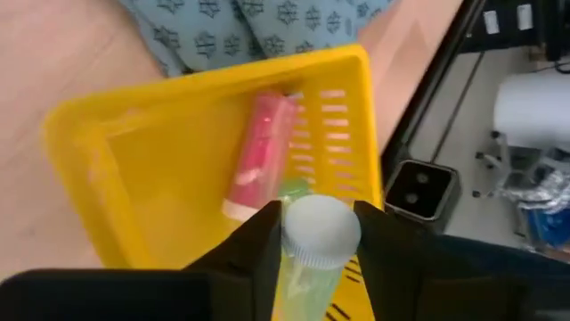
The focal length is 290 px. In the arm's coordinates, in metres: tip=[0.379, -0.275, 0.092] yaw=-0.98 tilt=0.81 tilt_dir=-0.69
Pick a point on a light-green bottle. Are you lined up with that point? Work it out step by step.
Light-green bottle: at (310, 245)
Going straight down, the gripper lands at: (206, 183)
Gap right in the image ≈ -0.016 m, after correcting for the viewing angle (in raw pixels, the point is right of the landing spot)
Gap up in the image ≈ -0.004 m
Image right, in the arm's axes = (cos(yaw), sin(yaw)) = (cos(-0.98), sin(-0.98)) = (0.557, -0.830)
Image up, in the arm's axes = (-sin(yaw), cos(yaw)) = (0.830, 0.557)
Move = gap right · image right + gap up · image up = -0.016 · (0.557, -0.830) + (-0.004) · (0.830, 0.557) = (-0.012, 0.011) m
Goal = tip + move = (0.379, -0.275) + (-0.012, 0.011) = (0.367, -0.264) m
Length of the move = √((-0.012)² + 0.011²) = 0.016 m
Lined up (within 0.02 m)? 0.016 < 0.02, so yes
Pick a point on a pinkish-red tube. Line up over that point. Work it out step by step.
Pinkish-red tube: at (258, 160)
Going straight down, the gripper lands at: (206, 183)
Gap right in the image ≈ 0.022 m
Gap up in the image ≈ 0.013 m
Image right, in the arm's axes = (cos(yaw), sin(yaw)) = (cos(-0.98), sin(-0.98)) = (0.557, -0.830)
Image up, in the arm's axes = (-sin(yaw), cos(yaw)) = (0.830, 0.557)
Move = gap right · image right + gap up · image up = 0.022 · (0.557, -0.830) + 0.013 · (0.830, 0.557) = (0.023, -0.011) m
Goal = tip + move = (0.379, -0.275) + (0.023, -0.011) = (0.402, -0.286) m
Length of the move = √(0.023² + (-0.011)²) = 0.025 m
Lined up already (within 0.02 m)? 0.025 ≥ 0.02, so no
